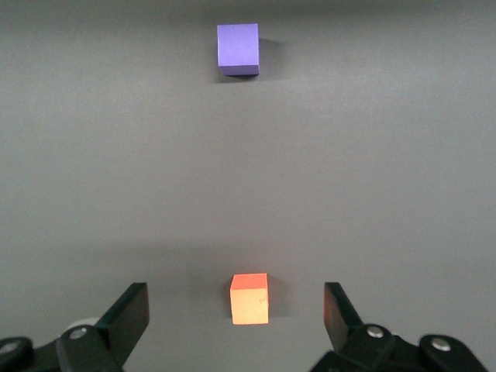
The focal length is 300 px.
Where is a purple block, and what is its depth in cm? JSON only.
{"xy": [236, 39], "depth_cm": 44.4}
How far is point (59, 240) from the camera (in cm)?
56.4
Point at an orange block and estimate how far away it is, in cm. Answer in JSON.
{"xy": [249, 287], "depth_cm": 50.2}
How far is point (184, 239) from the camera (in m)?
0.550
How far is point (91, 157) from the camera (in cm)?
54.1
